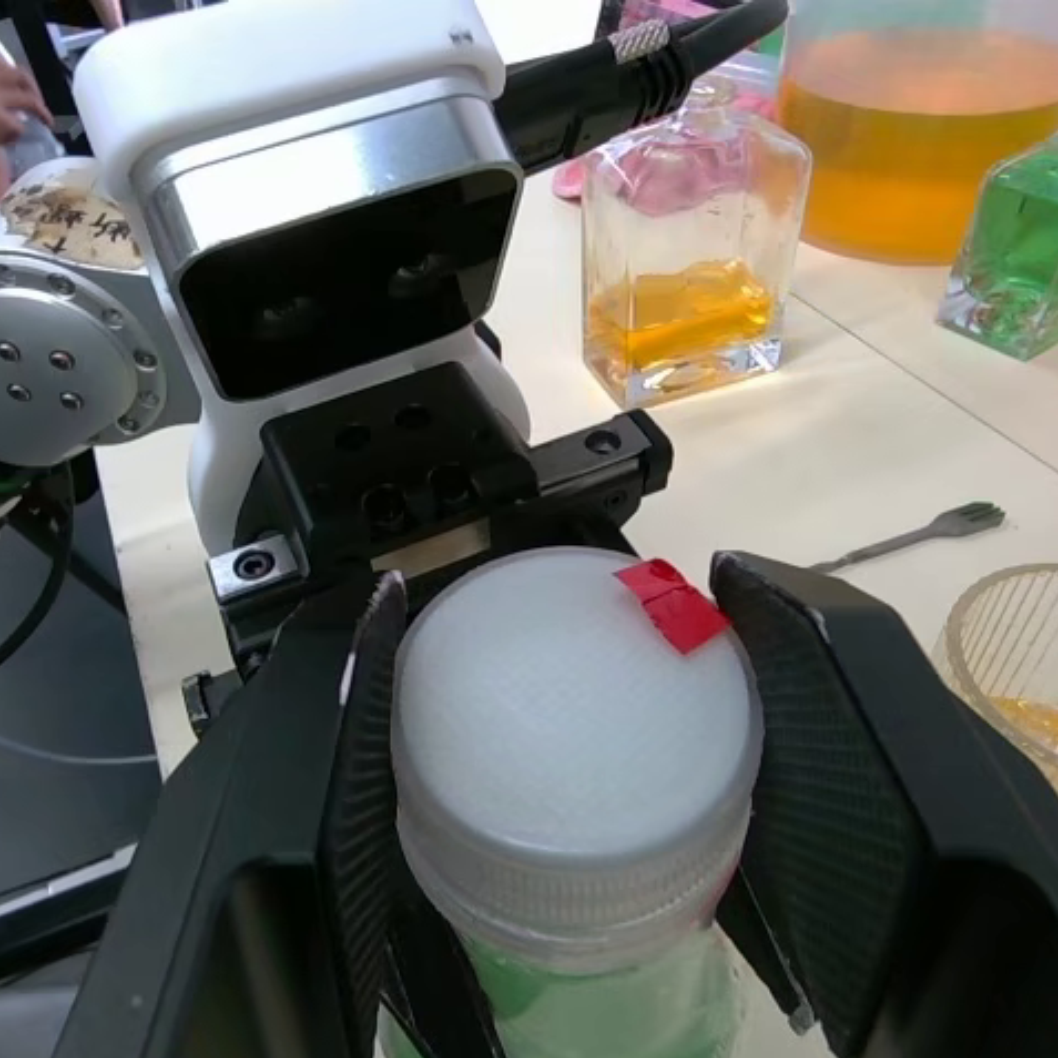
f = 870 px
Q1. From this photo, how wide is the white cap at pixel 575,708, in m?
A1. 0.033 metres

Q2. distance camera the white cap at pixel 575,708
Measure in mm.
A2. 82 millimetres

